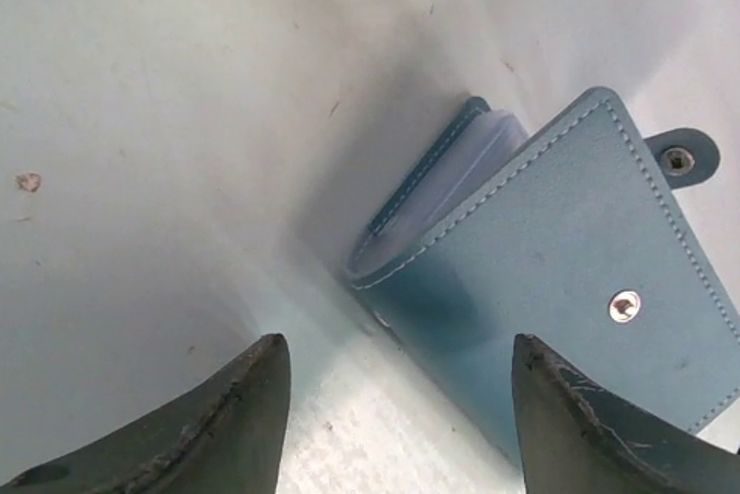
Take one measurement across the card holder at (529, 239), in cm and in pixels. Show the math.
Actual span: about 8.8 cm
Edge pixels: (361, 300), (700, 246)
Span in the image = sqrt((700 - 361)^2 + (300 - 246)^2) = 343 px
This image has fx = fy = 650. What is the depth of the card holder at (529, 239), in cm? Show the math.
Depth = focal length * actual span / span in the image = 650 * 8.8 / 343 = 16.7 cm
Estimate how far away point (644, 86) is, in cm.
26.1
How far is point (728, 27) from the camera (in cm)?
30.9
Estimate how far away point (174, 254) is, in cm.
14.1
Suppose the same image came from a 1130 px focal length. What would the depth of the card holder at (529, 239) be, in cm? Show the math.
Depth = focal length * actual span / span in the image = 1130 * 8.8 / 343 = 29.0 cm
